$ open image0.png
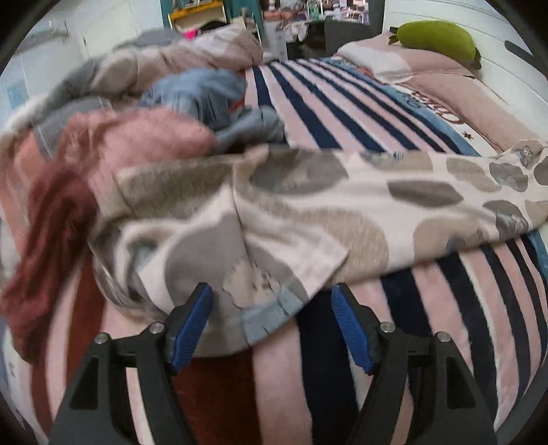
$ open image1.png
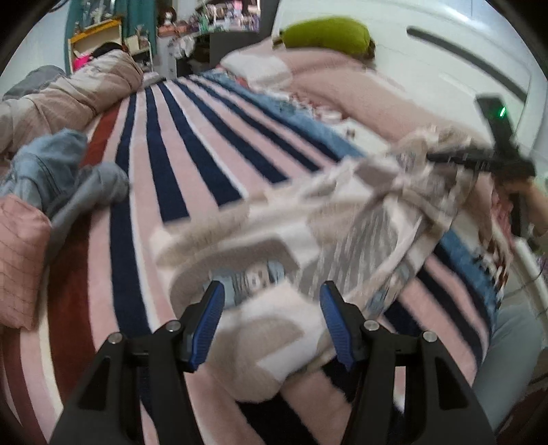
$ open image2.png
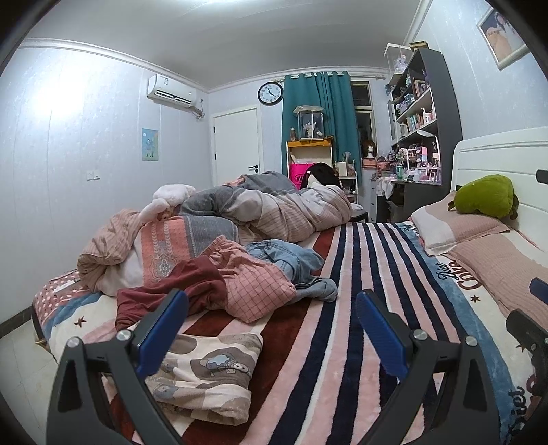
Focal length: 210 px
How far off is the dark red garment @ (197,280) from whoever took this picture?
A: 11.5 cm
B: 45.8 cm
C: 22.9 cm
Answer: B: 45.8 cm
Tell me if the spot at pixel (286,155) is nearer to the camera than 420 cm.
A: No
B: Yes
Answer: B: Yes
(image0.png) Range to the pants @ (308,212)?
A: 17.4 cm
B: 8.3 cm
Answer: A: 17.4 cm
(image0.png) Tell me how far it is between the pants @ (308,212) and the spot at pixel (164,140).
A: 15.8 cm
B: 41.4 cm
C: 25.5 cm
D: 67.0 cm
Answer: A: 15.8 cm
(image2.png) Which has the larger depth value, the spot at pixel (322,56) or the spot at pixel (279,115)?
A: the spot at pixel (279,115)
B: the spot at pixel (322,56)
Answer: A: the spot at pixel (279,115)
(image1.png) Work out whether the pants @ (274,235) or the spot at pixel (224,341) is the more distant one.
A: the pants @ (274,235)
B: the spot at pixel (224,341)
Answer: A: the pants @ (274,235)
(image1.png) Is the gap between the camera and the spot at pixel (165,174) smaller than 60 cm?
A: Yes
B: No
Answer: A: Yes
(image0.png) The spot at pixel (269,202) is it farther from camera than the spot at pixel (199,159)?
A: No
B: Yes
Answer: A: No
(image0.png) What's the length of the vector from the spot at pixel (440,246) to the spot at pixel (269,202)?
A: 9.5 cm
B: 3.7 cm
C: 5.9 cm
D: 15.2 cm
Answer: D: 15.2 cm
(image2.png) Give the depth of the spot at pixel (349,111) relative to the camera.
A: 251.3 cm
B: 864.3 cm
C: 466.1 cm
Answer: A: 251.3 cm
